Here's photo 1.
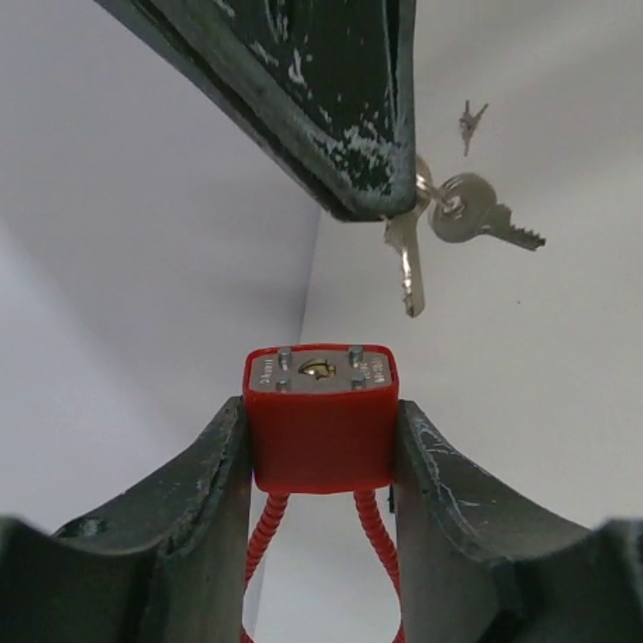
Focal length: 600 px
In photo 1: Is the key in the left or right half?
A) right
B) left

A

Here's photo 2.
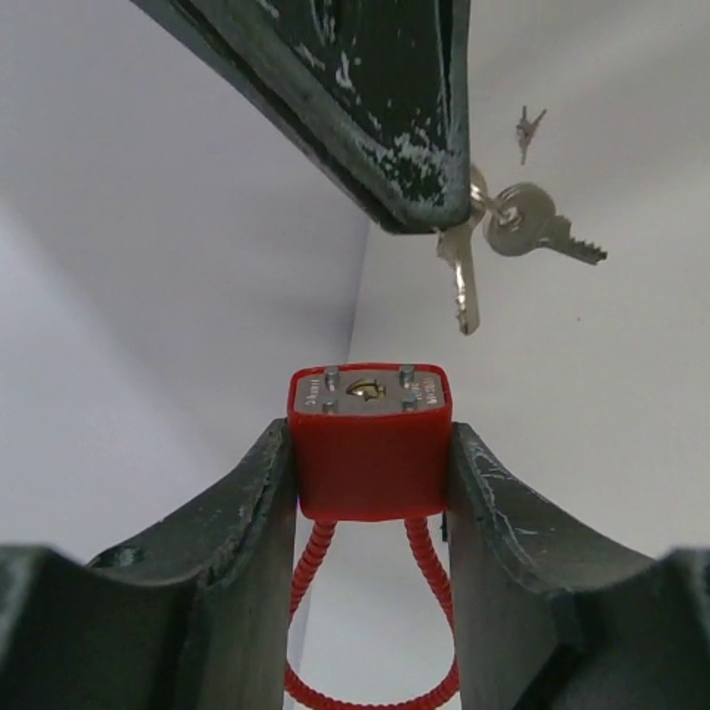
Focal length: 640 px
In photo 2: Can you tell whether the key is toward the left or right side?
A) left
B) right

B

